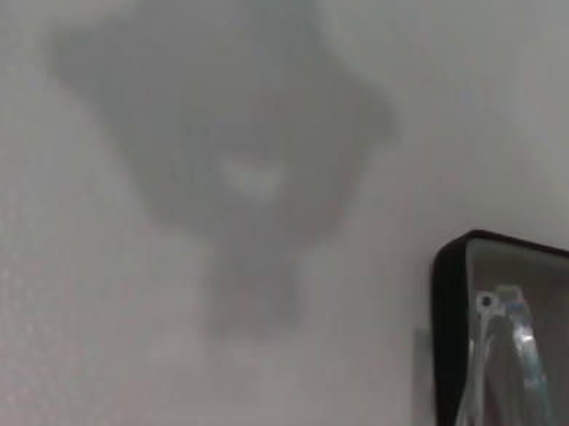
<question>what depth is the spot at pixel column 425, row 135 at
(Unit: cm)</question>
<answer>27.0 cm</answer>
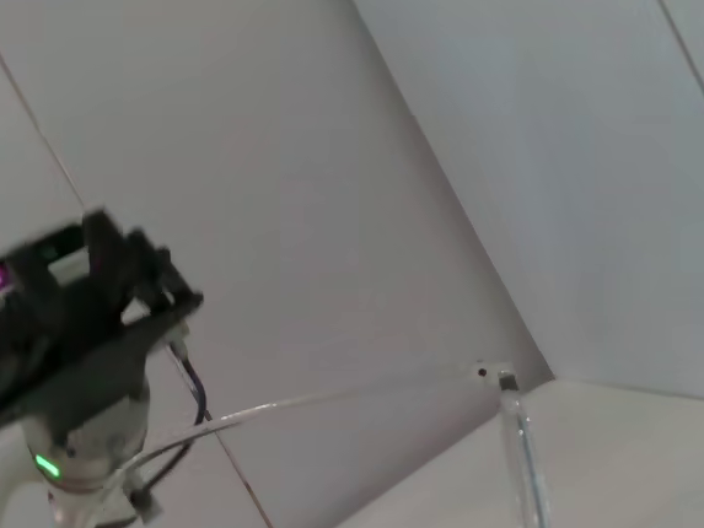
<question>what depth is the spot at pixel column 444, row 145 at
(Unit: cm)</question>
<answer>81.4 cm</answer>
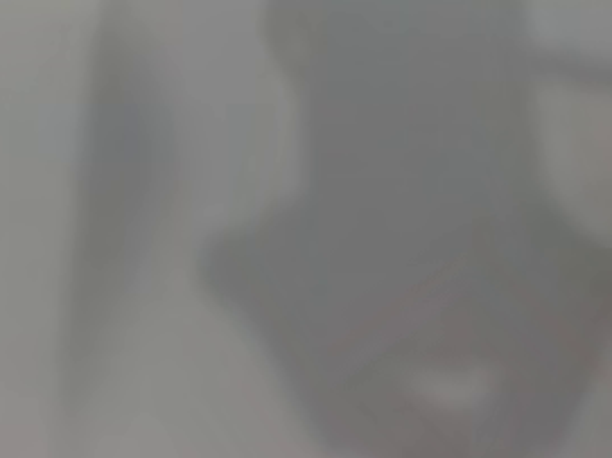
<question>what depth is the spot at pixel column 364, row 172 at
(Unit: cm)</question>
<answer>32.8 cm</answer>
